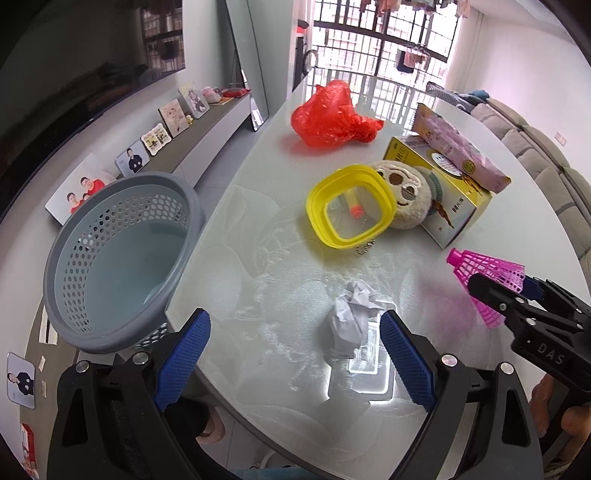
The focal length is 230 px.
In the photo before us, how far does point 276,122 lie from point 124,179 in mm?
267

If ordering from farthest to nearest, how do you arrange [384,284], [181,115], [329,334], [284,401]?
[181,115]
[384,284]
[329,334]
[284,401]

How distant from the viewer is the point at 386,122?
417 mm

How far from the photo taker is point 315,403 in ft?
0.397

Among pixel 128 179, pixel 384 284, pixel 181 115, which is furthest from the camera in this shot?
pixel 181 115

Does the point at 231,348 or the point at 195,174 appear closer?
the point at 231,348

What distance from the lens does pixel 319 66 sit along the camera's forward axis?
3.029 m

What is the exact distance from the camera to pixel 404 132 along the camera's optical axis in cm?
39.5

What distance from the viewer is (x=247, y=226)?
208 millimetres

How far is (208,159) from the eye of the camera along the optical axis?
1165 millimetres

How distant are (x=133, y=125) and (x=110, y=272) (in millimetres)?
881

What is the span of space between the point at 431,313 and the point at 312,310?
0.338 feet

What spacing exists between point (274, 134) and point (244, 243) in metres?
0.207

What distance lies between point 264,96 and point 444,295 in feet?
7.707

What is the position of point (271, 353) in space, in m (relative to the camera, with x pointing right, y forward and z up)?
(-0.016, 0.141, -0.076)

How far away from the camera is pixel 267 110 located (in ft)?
6.746

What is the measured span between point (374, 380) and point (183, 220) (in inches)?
12.80

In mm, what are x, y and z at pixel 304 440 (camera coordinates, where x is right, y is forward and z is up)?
(6, 104, -125)

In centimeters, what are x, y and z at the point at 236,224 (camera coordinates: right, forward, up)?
(-5.4, 20.8, 1.4)

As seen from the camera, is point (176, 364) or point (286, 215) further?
point (286, 215)

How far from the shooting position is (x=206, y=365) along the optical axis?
13.1 centimetres

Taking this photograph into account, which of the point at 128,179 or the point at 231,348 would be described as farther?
the point at 128,179

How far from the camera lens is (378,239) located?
0.684ft
